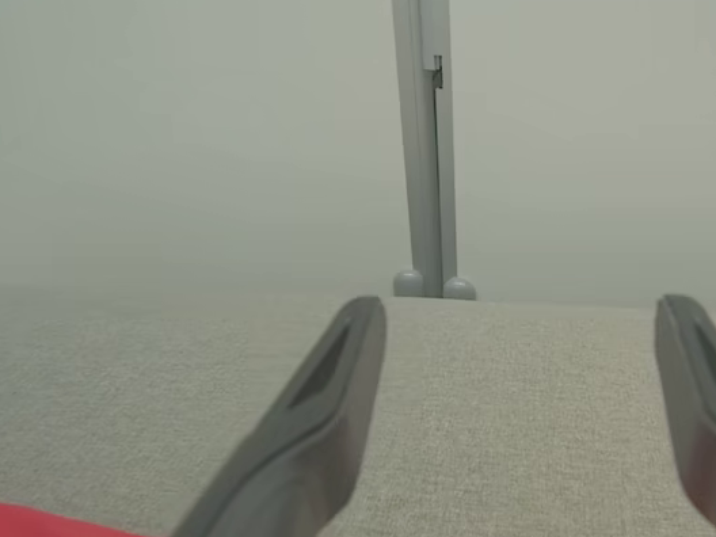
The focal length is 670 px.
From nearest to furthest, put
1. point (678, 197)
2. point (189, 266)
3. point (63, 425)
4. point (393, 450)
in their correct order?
point (393, 450)
point (63, 425)
point (678, 197)
point (189, 266)

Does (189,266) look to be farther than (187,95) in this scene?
Yes

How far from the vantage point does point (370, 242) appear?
0.848 m

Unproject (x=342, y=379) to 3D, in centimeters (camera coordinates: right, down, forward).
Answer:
(-0.2, 1.5, 9.2)

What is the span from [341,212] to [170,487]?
532mm

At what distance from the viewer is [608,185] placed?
2.311ft

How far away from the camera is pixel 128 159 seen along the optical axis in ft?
2.951

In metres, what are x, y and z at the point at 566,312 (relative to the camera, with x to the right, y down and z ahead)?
(0.153, 0.033, 0.482)

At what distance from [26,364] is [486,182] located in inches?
18.65

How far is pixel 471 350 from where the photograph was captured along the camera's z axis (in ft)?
1.410

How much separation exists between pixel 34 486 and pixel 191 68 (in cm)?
57.3

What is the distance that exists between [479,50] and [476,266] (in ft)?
0.832

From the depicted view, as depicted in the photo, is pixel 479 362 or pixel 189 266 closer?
pixel 479 362

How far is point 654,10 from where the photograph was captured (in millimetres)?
615

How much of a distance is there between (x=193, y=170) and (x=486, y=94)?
378mm

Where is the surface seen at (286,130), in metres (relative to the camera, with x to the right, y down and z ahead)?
(-0.081, -0.162, 0.817)

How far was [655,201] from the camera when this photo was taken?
2.273 feet

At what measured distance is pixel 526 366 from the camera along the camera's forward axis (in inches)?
15.87

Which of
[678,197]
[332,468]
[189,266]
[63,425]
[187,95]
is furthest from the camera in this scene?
[189,266]

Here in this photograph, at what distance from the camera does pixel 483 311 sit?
1.617 feet

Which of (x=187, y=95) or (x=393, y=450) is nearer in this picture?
(x=393, y=450)

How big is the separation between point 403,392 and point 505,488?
9.7 cm

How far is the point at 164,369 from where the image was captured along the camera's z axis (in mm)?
442
